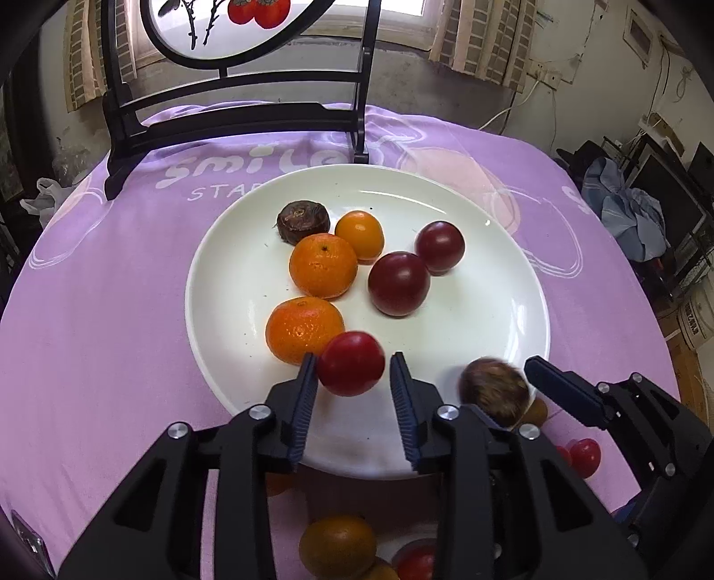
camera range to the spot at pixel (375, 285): 17 cm
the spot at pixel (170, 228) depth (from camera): 21 cm
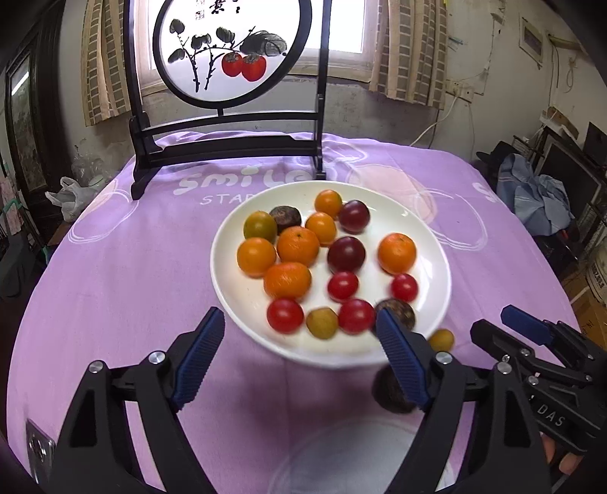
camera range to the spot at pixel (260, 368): 18 cm
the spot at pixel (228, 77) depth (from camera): 28 cm
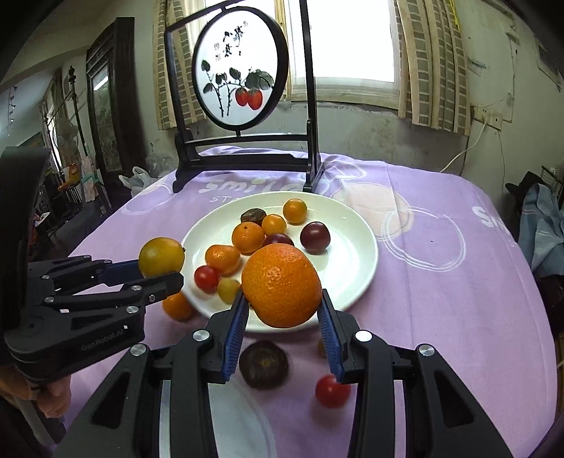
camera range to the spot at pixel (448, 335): 17 cm
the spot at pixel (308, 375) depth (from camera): 17 cm
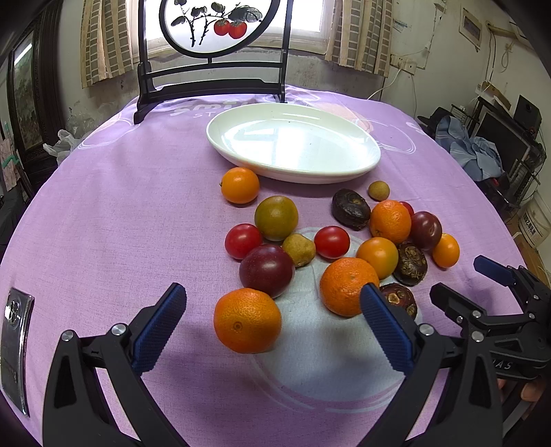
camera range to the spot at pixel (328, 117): 35 cm
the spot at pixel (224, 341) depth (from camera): 11 cm
